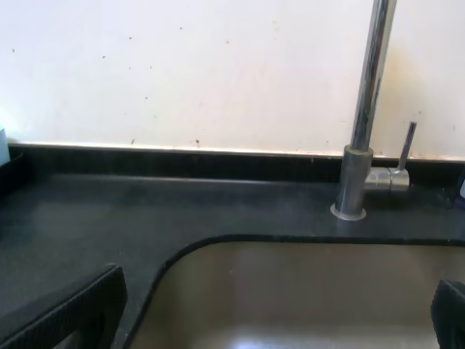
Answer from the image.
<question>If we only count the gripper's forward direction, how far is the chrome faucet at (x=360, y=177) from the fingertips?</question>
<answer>29 centimetres</answer>
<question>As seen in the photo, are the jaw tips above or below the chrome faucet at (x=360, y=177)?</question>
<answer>below</answer>
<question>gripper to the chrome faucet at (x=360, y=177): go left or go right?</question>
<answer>right</answer>
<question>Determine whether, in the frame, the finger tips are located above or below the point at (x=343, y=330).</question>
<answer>above</answer>
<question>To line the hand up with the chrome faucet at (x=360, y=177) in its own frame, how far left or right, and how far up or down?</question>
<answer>right by 10 centimetres, then down by 12 centimetres</answer>
